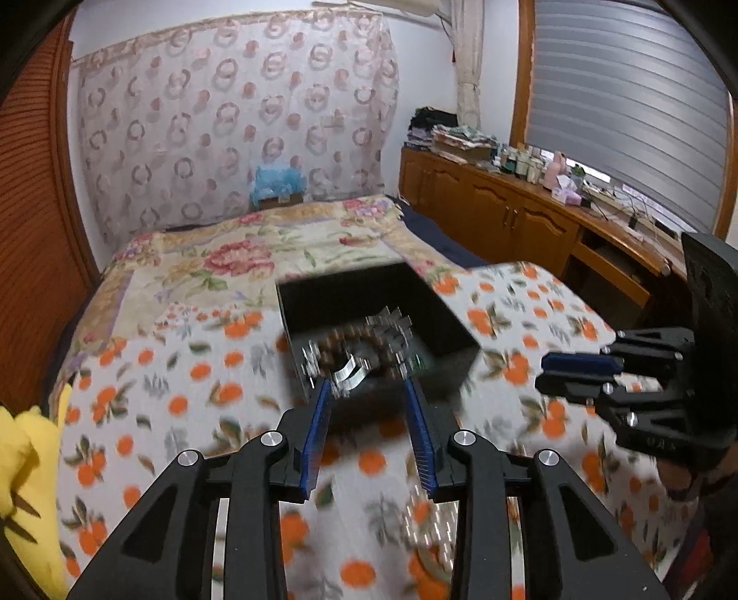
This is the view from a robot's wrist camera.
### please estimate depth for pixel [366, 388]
roughly 165 mm

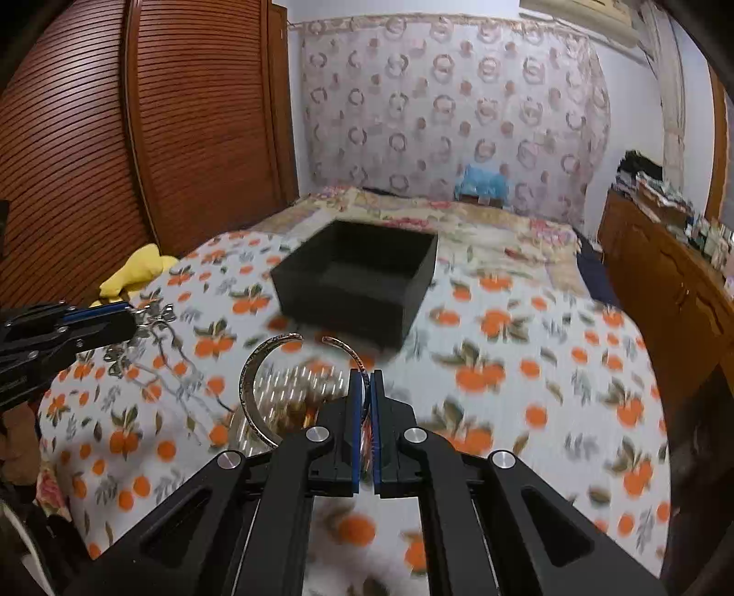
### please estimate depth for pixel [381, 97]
roughly 1620 mm

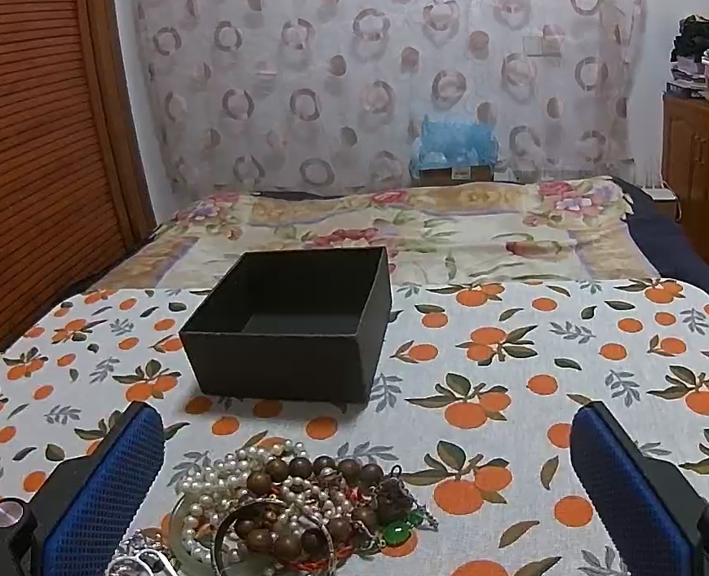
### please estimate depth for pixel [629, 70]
roughly 1784 mm

